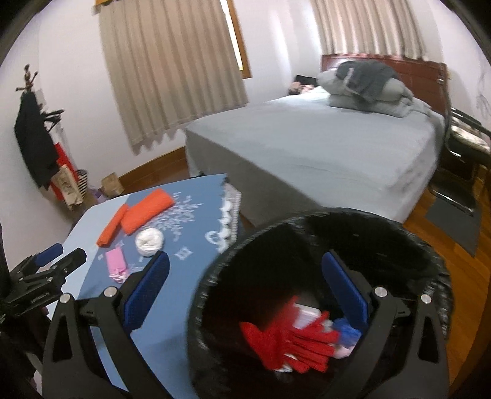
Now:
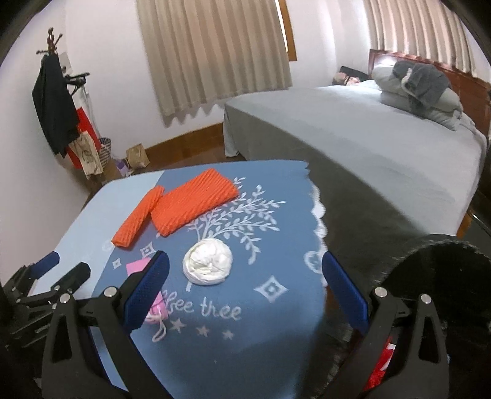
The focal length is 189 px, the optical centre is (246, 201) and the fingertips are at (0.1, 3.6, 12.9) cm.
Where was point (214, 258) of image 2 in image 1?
[151, 237]
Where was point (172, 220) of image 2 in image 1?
[133, 224]
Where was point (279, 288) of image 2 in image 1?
[187, 252]
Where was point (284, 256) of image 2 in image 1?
[194, 235]
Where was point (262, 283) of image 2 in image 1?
[178, 250]
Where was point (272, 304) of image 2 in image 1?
[182, 261]
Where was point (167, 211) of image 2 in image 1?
[130, 219]
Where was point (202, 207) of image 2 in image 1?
[151, 213]
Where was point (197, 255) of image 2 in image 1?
[141, 236]
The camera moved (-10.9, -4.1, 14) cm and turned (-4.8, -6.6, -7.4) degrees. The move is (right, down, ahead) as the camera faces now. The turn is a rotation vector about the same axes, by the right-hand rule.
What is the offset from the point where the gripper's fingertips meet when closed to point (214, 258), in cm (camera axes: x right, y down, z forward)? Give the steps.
Same point in image 1: (151, 237)
Lens distortion: noticeable, but triangulation still works here
With the camera's turn undone = (151, 237) rotated by (4.8, 6.6, 7.4) degrees = (175, 209)
Disparity in y = 209 - 258 = -49 px
Pixels from centre = 209 - 201 = 8 px
Depth = (focal length · move down - pixels from centre · move ahead) / disparity = (189 · (-4.1) - 8 · 14) / (-49) = (-774.9 - 112) / (-49) = -886.9 / (-49) = 18.1 cm
Right of the camera ≈ -3.2 cm
Down from the camera ≈ 5.8 cm
From the fingertips = (right, down, depth) - fingertips = (-3.2, 5.8, 18.1) - (0.1, 3.6, 12.9) = (-3.3, 2.2, 5.2) cm
If I closed now, would that point be between the fingertips? no
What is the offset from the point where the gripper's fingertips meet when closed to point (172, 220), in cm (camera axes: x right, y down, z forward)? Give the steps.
Same point in image 1: (133, 224)
Lens distortion: noticeable, but triangulation still works here
With the camera's turn undone = (133, 224) rotated by (4.8, 6.6, 7.4) degrees = (160, 195)
Disparity in y = 195 - 220 = -25 px
Pixels from centre = 195 - 201 = -6 px
Depth = (focal length · move down - pixels from centre · move ahead) / disparity = (189 · (-4.1) - (-6) · 14) / (-25) = (-774.9 - (-84)) / (-25) = -690.9 / (-25) = 27.6 cm
Right of the camera ≈ -11.5 cm
Down from the camera ≈ 3.0 cm
From the fingertips = (right, down, depth) - fingertips = (-11.5, 3.0, 27.6) - (0.1, 3.6, 12.9) = (-11.6, -0.6, 14.7) cm
If I closed now, would that point be between the fingertips? no
